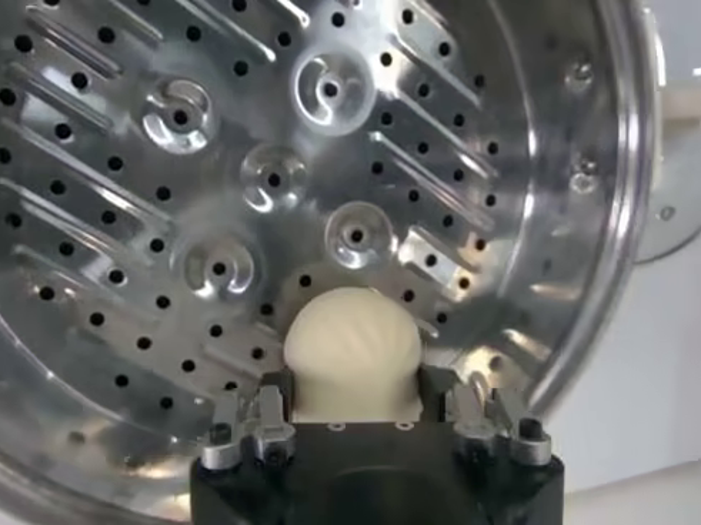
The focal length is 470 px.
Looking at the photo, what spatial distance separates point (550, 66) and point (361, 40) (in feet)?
0.295

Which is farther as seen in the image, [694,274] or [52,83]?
[694,274]

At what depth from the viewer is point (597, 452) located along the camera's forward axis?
0.504m

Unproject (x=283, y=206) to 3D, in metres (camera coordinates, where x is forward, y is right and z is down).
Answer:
(0.233, -0.033, -0.028)

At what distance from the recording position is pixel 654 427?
51.8cm

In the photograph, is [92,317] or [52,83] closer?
[52,83]

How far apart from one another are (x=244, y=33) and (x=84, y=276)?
0.447ft

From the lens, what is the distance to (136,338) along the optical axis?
22.9 centimetres

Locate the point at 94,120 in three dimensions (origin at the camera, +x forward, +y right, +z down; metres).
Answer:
(0.207, -0.115, -0.064)

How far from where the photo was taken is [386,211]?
0.248 metres

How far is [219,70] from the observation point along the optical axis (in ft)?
0.708

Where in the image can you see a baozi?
(351, 350)

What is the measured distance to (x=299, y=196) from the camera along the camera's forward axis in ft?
0.768

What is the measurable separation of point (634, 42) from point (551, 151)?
0.064m

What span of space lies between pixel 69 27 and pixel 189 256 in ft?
0.361

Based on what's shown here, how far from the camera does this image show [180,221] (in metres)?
0.224

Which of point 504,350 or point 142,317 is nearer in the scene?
point 142,317

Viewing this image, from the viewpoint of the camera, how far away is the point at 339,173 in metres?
0.237
